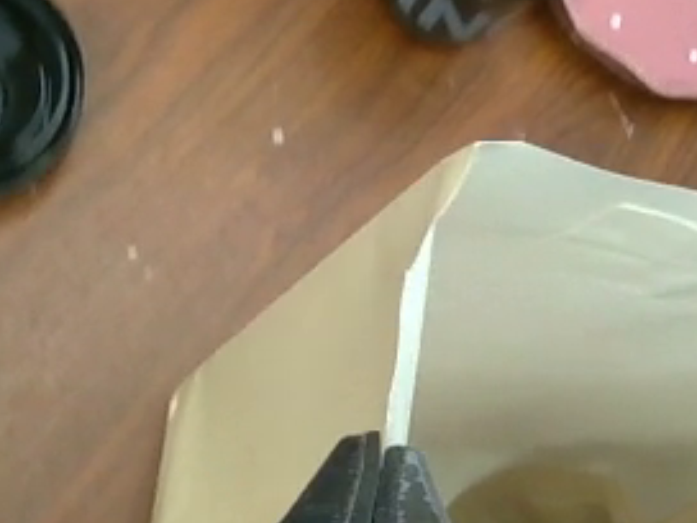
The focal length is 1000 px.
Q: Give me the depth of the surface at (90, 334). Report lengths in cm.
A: Approx. 40.7 centimeters.
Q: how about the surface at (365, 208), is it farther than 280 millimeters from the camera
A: Yes.
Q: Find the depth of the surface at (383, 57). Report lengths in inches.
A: Approx. 18.7 inches.
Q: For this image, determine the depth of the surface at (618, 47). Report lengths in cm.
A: Approx. 50.6 centimeters.
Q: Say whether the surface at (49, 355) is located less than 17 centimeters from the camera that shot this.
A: No.
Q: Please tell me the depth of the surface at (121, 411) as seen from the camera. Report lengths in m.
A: Approx. 0.403 meters.
